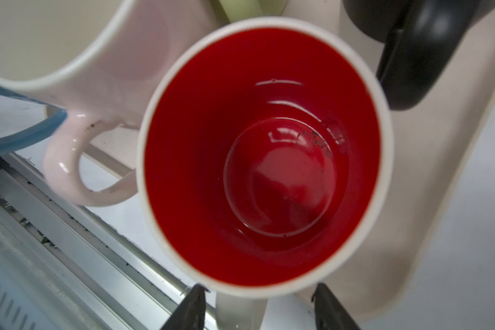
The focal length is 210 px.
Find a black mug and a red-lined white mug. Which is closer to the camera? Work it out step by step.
Black mug: at (422, 29), depth: about 5.8 cm
Red-lined white mug: at (266, 140), depth: about 13.2 cm
Depths: 5.8 < 13.2
Closer to the camera: black mug
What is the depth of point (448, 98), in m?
0.127
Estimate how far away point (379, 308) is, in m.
0.124
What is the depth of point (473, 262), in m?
0.119
